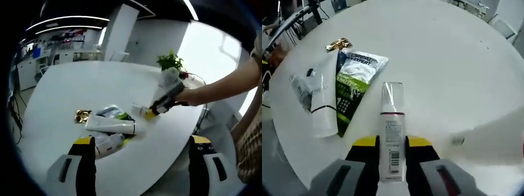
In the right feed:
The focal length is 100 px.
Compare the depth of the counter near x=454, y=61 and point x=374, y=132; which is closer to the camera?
point x=374, y=132

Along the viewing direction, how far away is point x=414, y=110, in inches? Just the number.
6.0

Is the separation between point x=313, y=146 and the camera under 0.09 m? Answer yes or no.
no

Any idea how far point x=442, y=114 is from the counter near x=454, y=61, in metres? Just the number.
0.131

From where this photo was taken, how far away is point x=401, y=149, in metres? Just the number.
0.099

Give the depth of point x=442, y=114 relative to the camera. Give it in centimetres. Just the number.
14.9

